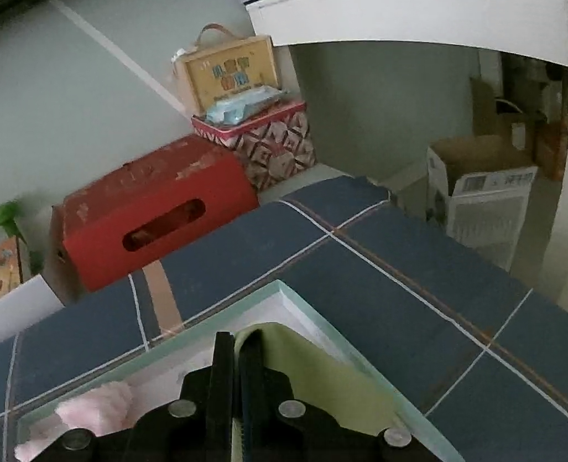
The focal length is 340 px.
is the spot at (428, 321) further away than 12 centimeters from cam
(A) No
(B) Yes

(B)

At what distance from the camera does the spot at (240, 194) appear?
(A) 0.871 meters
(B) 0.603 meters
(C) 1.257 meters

(B)

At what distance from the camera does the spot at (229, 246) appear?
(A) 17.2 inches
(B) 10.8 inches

(A)

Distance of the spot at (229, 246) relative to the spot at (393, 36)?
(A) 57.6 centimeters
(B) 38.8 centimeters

(B)

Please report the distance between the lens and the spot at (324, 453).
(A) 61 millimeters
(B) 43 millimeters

(A)

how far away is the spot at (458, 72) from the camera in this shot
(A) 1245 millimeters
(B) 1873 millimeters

(A)

